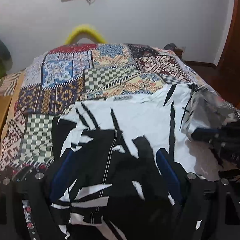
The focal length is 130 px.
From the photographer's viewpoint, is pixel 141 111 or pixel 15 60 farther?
pixel 15 60

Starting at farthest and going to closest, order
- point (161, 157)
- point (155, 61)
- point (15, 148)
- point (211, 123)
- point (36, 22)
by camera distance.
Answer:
point (36, 22) > point (155, 61) > point (15, 148) > point (211, 123) > point (161, 157)

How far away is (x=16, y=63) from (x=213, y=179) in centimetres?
174.0

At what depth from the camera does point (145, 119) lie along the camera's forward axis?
9.58 inches

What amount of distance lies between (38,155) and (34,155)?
0.012m

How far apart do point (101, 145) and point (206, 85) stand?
52.2cm

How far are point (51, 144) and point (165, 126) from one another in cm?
25.5

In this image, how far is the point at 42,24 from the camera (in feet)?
2.586

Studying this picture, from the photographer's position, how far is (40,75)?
41.9 centimetres

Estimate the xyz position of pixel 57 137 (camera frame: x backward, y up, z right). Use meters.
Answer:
(-0.228, -0.035, -0.124)

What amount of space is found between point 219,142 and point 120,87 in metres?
0.311

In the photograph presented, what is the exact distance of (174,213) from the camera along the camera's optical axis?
134 mm

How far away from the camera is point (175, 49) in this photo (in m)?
0.750

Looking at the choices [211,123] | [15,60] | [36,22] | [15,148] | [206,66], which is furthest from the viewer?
[206,66]

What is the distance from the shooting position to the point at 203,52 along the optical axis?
1497mm

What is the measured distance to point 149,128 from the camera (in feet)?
0.753

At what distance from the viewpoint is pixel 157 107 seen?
26.2 cm

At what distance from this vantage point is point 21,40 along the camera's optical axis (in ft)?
2.672

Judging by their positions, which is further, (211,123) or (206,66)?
(206,66)

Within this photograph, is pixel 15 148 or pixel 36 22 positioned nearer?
pixel 15 148

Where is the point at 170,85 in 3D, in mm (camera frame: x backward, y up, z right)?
(-293, 85, 126)

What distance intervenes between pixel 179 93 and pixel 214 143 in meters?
0.167

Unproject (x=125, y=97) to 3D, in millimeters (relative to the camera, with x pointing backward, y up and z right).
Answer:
(-300, 54, 12)
